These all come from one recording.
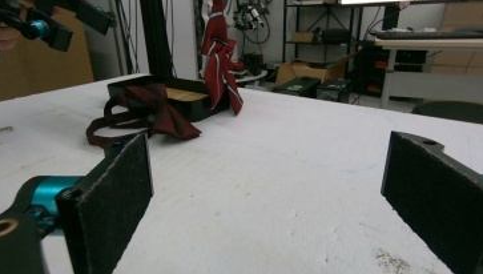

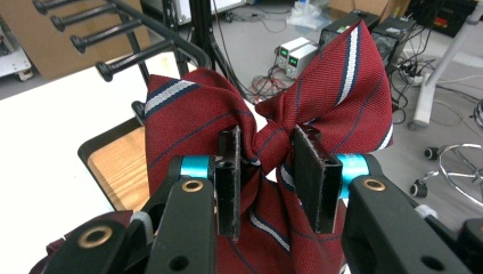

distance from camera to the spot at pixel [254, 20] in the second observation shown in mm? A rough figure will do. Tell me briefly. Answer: About 2251 millimeters from the camera.
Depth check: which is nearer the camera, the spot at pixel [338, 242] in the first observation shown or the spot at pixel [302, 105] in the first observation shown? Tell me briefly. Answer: Closer: the spot at pixel [338, 242] in the first observation shown
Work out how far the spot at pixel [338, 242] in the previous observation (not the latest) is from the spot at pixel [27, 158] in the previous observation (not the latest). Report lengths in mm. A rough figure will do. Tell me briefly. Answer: The distance is about 311 millimeters.
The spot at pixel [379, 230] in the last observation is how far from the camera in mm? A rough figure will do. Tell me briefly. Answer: Estimated at 52 millimeters.
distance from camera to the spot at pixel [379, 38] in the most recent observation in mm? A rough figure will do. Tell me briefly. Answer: Estimated at 1309 millimeters.
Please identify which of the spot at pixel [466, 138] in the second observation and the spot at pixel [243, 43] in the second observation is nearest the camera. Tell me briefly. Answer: The spot at pixel [466, 138] in the second observation is in front.
